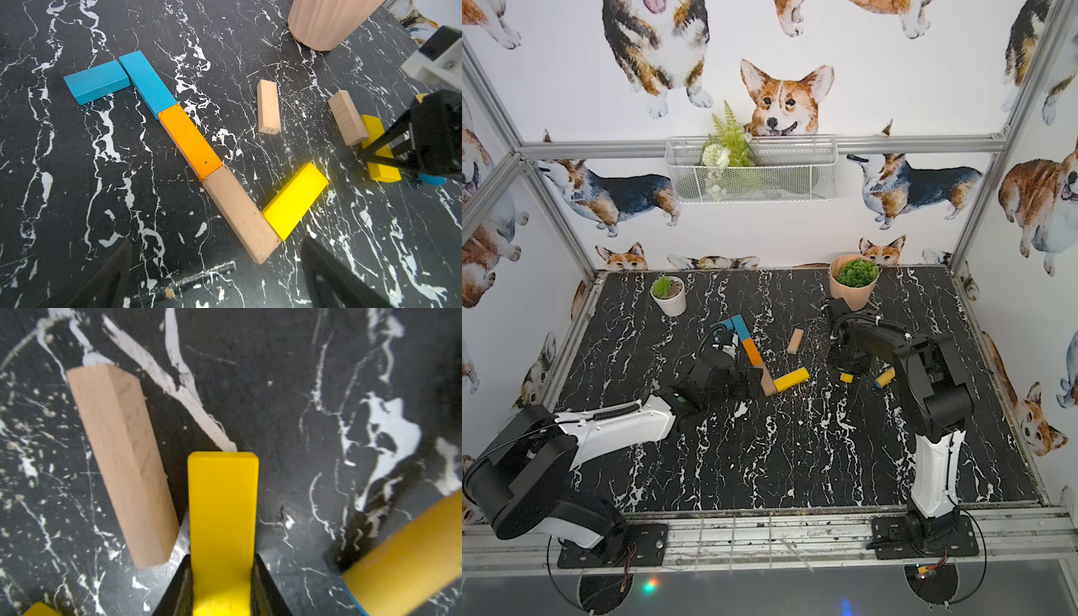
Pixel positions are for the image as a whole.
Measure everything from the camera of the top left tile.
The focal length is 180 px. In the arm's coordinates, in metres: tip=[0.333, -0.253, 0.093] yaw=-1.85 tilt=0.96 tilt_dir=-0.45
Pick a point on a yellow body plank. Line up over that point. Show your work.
Yellow body plank: pixel (294, 201)
Where the gripper would land: (197, 244)
Gap right in the picture ~ 0.097 m
Gap up in the picture ~ 0.037 m
Picture right, in the arm's axes = (cos(yaw), sin(yaw)) = (cos(-1.85), sin(-1.85)) = (-0.276, -0.961)
Picture up, in the arm's axes = (-sin(yaw), cos(yaw)) = (0.961, -0.276)
Move = gap right * picture right + gap up * picture up = 0.097 * (-0.276, -0.961) + 0.037 * (0.961, -0.276) = (0.009, -0.103) m
New position = tip + move = (0.333, -0.253) + (0.009, -0.103) = (0.342, -0.356) m
Length of the move = sqrt(0.009**2 + (-0.103)**2) = 0.103 m
Already lined up (within 0.02 m)? 0.103 >= 0.02, so no
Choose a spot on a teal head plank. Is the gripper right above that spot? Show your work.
Teal head plank: pixel (96, 81)
Where the gripper would land: (197, 244)
Gap right in the picture ~ -0.123 m
Gap up in the picture ~ 0.154 m
Picture right, in the arm's axes = (cos(yaw), sin(yaw)) = (cos(-1.85), sin(-1.85)) = (-0.276, -0.961)
Picture up, in the arm's axes = (-sin(yaw), cos(yaw)) = (0.961, -0.276)
Move = gap right * picture right + gap up * picture up = -0.123 * (-0.276, -0.961) + 0.154 * (0.961, -0.276) = (0.182, 0.076) m
New position = tip + move = (0.333, -0.253) + (0.182, 0.076) = (0.515, -0.177) m
Length of the move = sqrt(0.182**2 + 0.076**2) = 0.197 m
Lined up (within 0.02 m)? 0.197 >= 0.02, so no
